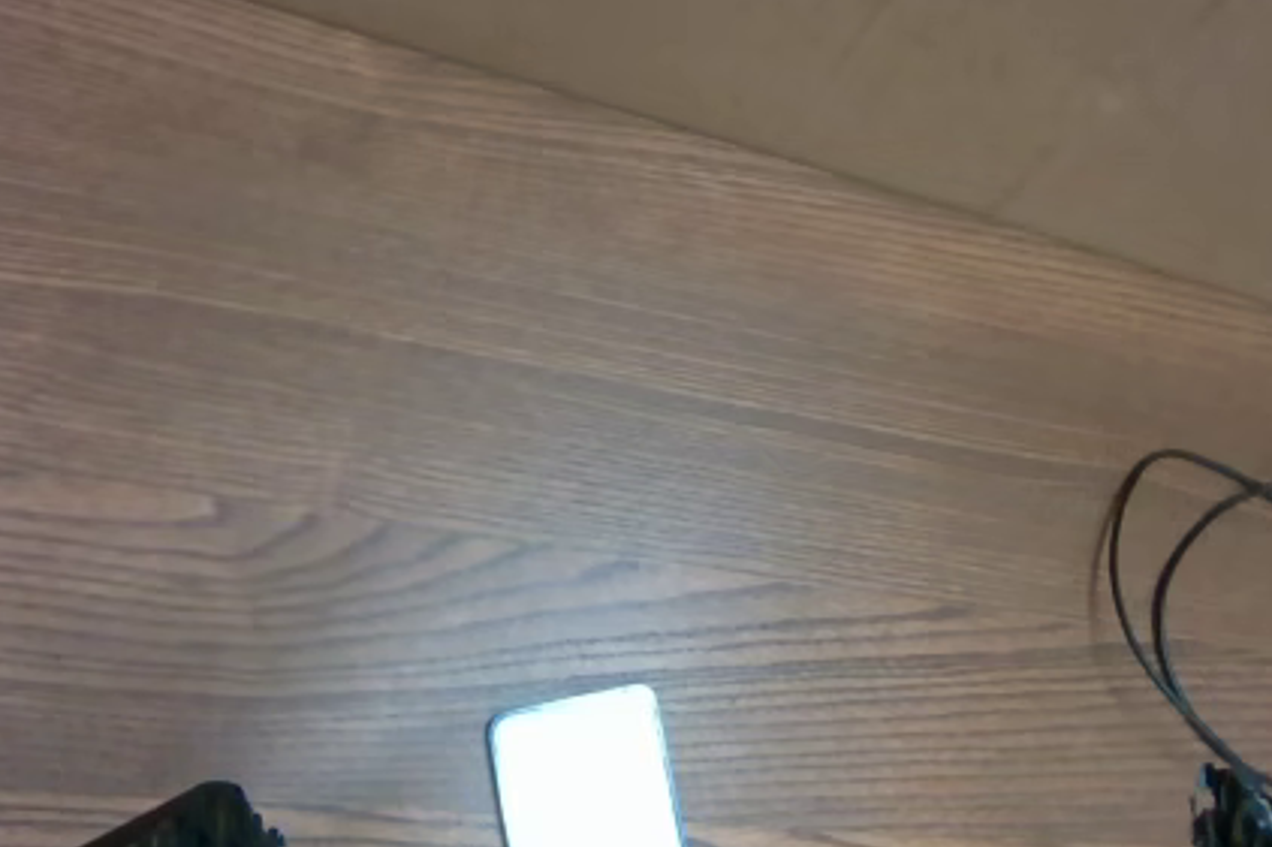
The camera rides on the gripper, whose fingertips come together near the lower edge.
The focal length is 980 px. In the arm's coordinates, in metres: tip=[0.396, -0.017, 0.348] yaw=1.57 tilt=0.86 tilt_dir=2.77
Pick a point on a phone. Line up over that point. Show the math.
Phone: pixel (586, 785)
Spot straight below the gripper: (403, 816)
Offset right in the image ≈ 0.075 m
Offset up in the image ≈ 0.015 m
Image right, in the arm's axes = (cos(yaw), sin(yaw)) = (cos(1.57), sin(1.57)) = (0.001, 1.000)
Image up, in the arm's axes = (-sin(yaw), cos(yaw)) = (-1.000, 0.001)
Move = offset right * image right + offset up * image up = 0.075 * (0.001, 1.000) + 0.015 * (-1.000, 0.001) = (-0.015, 0.075) m
Target = tip + move = (0.396, -0.017) + (-0.015, 0.075) = (0.381, 0.058) m
Distance to move = sqrt((-0.015)^2 + 0.075^2) = 0.076 m
Lined up to begin with (within 0.02 m)? 0.076 >= 0.02, so no
